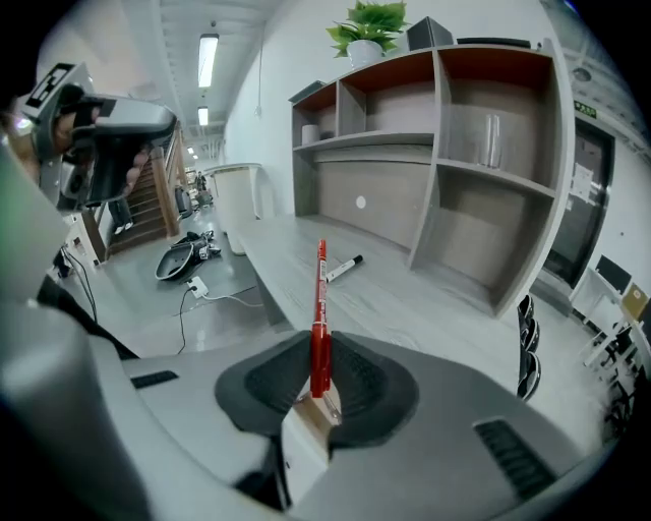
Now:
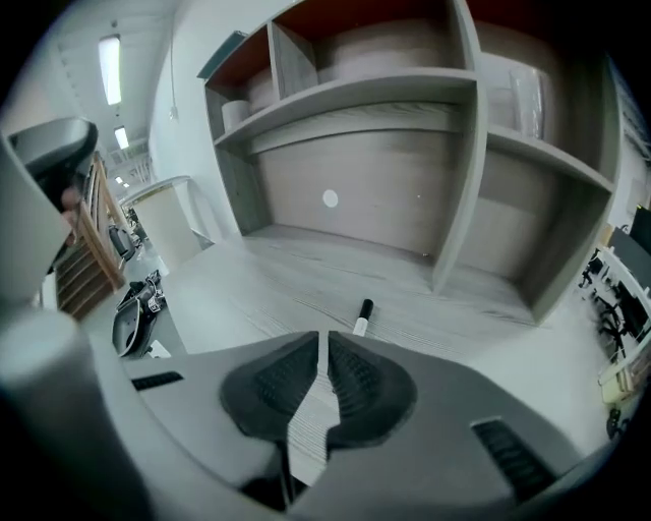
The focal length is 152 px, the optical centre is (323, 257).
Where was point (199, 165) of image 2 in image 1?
[274, 159]
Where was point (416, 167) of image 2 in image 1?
[414, 188]
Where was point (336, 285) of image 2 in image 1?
[345, 249]
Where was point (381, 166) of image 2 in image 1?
[393, 185]
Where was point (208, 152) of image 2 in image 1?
[285, 152]
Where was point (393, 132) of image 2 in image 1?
[402, 163]
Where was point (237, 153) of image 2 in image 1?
[306, 159]
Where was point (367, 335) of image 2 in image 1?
[350, 269]
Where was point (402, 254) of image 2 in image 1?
[398, 248]
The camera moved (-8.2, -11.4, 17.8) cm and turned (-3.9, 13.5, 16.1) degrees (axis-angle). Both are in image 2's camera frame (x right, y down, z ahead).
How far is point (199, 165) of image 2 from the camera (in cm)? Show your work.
Match in image 1: (274, 159)
Lens distortion: too large to triangulate
Estimated depth ≈ 76.4 cm
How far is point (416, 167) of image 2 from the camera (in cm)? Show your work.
Match in image 1: (414, 188)
Lens distortion: too large to triangulate
Estimated depth ≈ 25.7 cm
